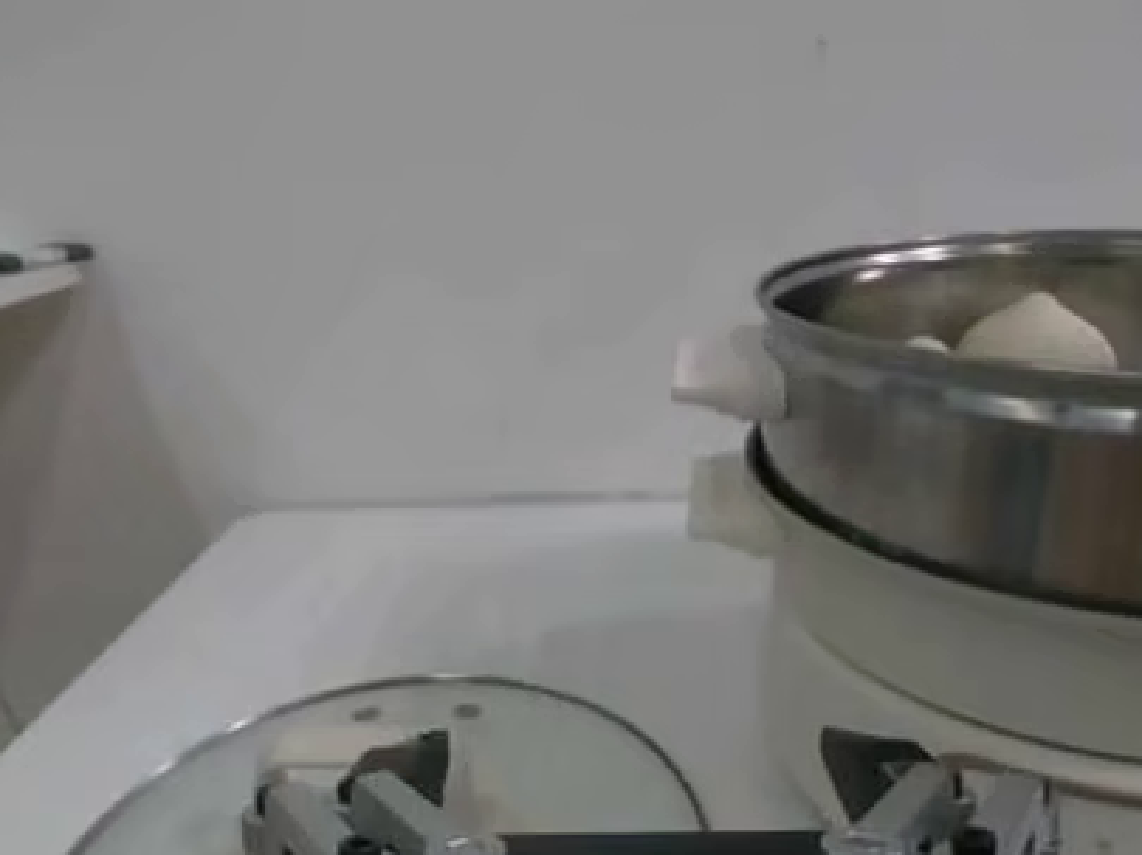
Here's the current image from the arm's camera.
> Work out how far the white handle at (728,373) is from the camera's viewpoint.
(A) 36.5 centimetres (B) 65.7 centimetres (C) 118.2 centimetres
A
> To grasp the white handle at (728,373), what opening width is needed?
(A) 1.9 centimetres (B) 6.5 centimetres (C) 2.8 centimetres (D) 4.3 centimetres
D
